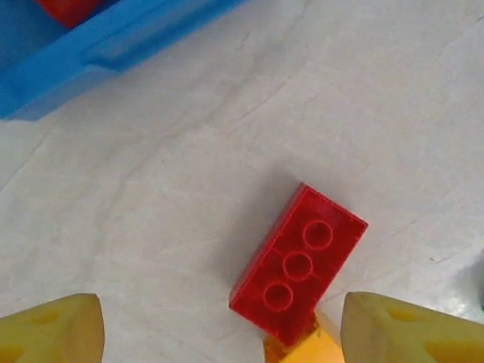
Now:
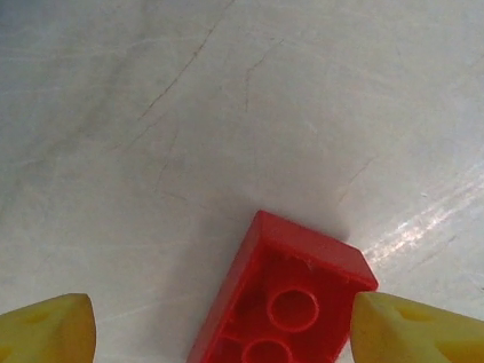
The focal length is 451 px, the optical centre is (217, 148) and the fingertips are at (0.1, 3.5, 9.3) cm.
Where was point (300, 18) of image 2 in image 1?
[339, 78]
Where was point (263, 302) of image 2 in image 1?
[300, 229]
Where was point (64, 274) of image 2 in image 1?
[170, 209]
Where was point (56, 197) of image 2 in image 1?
[179, 158]
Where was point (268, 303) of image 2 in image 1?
[303, 229]
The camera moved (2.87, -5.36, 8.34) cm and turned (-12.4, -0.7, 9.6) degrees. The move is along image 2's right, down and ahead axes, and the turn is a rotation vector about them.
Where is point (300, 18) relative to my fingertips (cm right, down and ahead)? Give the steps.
Match in image 1: (339, 78)
Lens distortion: small
Without the rotation = (339, 78) rotated by (12.4, 0.7, -9.6) degrees = (330, -49)
Parallax in y = -49 - 18 = -67 px
Pixels from centre = -49 - 148 = -197 px
Depth = (focal length * move down - pixels from centre * move ahead) / parallax = (451 * (-5.36) - (-197) * 8.34) / (-67) = (-2417.36 - (-1642.98)) / (-67) = -774.38 / (-67) = 11.6 cm
Right of the camera = (x - centre x) * depth / focal length = (300 - 217) * 11.6 / 451 = 2.1 cm
Down from the camera = (y - centre y) * depth / focal length = (18 - 148) * 11.6 / 451 = -3.3 cm
From the fingertips = (right, down, depth) - fingertips = (2.1, -3.3, 11.6) - (0.1, 3.5, 9.3) = (2.0, -6.8, 2.3) cm
Would the fingertips close on that exact spot? no
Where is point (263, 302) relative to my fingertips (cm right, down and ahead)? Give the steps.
Match in image 1: (300, 229)
Lens distortion: small
Without the rotation = (300, 229) rotated by (12.4, 0.7, -9.6) degrees = (309, 116)
Parallax in y = 116 - 302 = -186 px
Pixels from centre = 116 - 148 = -32 px
Depth = (focal length * move down - pixels from centre * move ahead) / parallax = (451 * (-5.36) - (-32) * 8.34) / (-186) = (-2417.36 - (-266.88)) / (-186) = -2150.48 / (-186) = 11.6 cm
Right of the camera = (x - centre x) * depth / focal length = (263 - 217) * 11.6 / 451 = 1.2 cm
Down from the camera = (y - centre y) * depth / focal length = (302 - 148) * 11.6 / 451 = 4.0 cm
From the fingertips = (right, down, depth) - fingertips = (1.2, 4.0, 11.6) - (0.1, 3.5, 9.3) = (1.1, 0.5, 2.3) cm
Would the fingertips close on that exact spot? no
